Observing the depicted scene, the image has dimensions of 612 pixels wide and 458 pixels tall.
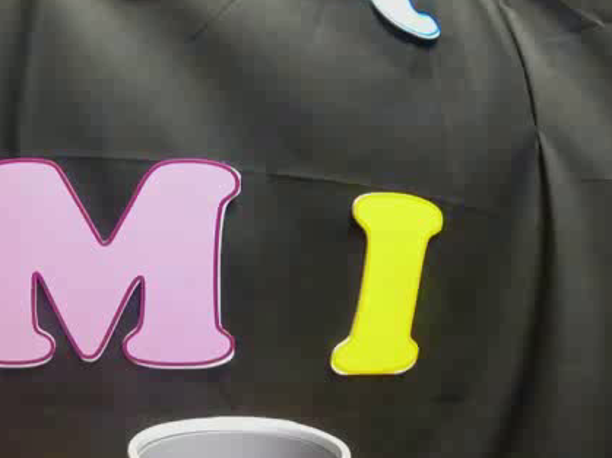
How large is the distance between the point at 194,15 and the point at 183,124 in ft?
0.74

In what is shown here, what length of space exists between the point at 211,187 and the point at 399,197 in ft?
1.02

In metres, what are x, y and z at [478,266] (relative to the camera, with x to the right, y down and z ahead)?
(0.324, 0.059, 0.823)

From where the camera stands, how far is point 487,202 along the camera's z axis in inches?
33.52

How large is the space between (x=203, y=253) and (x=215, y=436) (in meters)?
0.28

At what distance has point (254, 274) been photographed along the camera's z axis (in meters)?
0.66

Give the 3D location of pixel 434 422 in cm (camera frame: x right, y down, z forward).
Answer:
(26.2, 36.6, 76.8)

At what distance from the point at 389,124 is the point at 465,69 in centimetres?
29.5

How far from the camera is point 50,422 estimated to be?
0.52 m

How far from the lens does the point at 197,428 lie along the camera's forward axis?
0.49 metres

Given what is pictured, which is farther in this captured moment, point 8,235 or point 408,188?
point 408,188

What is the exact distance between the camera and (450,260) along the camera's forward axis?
2.611 ft

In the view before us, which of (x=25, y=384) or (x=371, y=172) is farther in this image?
(x=371, y=172)

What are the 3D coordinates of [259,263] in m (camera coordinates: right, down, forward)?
(-0.066, 0.055, 0.659)

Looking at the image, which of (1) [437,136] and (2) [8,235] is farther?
(1) [437,136]

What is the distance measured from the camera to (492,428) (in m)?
0.83

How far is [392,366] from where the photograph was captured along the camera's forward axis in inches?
29.01

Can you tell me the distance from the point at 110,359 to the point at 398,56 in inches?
30.21

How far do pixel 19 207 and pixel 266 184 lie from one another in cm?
34.6

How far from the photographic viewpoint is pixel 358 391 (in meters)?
0.71

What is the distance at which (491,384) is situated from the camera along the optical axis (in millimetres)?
825
